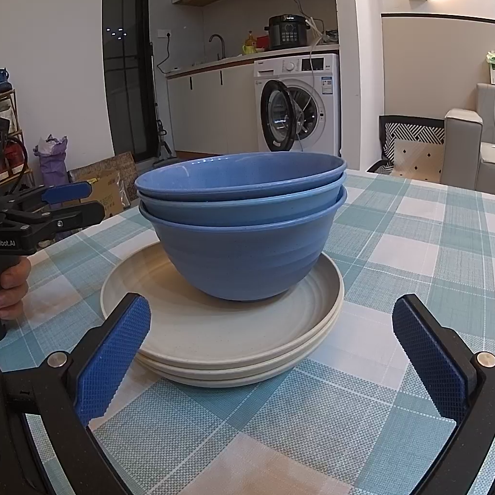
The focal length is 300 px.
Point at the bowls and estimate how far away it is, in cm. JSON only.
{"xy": [242, 218], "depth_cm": 16.1}
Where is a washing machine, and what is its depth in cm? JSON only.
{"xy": [299, 107], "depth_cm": 166.0}
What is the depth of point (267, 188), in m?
0.156
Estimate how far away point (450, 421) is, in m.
0.128
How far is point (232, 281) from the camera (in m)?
0.193
